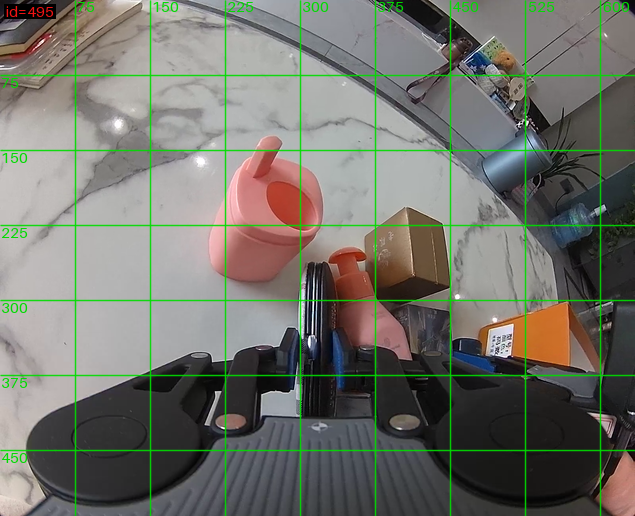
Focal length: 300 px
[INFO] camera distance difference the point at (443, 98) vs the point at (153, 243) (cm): 117.3
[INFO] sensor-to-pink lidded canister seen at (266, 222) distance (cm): 14.4
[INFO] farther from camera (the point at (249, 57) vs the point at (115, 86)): point at (249, 57)
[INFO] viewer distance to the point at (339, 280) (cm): 21.2
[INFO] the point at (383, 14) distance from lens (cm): 102.9
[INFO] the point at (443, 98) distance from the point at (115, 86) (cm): 164.1
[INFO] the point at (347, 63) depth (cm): 121.2
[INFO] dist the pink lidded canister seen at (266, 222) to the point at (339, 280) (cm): 8.5
